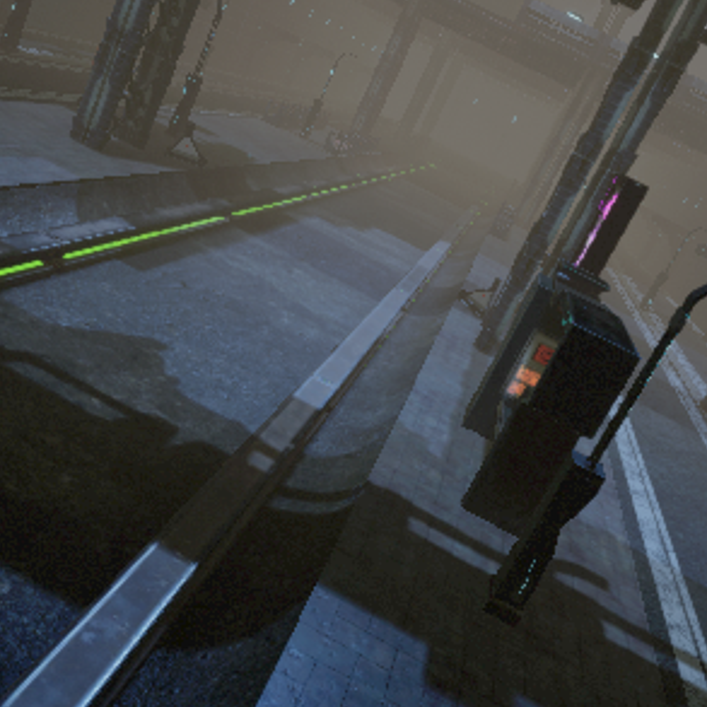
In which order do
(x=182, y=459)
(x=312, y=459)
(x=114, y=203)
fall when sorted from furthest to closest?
(x=114, y=203) > (x=312, y=459) > (x=182, y=459)

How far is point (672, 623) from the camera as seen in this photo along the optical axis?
41.7 ft

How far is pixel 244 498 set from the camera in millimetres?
11350

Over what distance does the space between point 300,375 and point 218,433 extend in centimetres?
408

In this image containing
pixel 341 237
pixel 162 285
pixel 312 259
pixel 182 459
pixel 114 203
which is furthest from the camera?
pixel 341 237

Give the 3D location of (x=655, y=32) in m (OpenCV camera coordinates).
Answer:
(7.62, -8.12, 18.61)

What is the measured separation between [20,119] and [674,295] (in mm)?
49037

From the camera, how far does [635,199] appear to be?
16.1m

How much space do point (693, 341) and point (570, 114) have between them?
18.9 metres

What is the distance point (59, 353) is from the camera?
14.2 meters

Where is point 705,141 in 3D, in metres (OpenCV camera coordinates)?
(23.74, -14.37, 49.95)

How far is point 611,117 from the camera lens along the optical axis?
1942cm

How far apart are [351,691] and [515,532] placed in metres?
5.38

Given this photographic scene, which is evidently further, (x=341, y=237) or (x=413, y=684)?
(x=341, y=237)

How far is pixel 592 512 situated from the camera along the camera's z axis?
15291mm

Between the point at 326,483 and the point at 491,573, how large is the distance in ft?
10.7

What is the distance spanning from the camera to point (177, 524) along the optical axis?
10200mm

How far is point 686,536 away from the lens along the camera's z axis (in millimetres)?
16304

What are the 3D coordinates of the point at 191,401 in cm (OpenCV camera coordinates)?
(-298, 85, 1468)

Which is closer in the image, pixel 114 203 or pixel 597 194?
pixel 597 194

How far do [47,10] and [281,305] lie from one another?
88.4 ft

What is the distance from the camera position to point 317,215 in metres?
33.7

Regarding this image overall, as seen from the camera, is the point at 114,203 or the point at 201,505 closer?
the point at 201,505
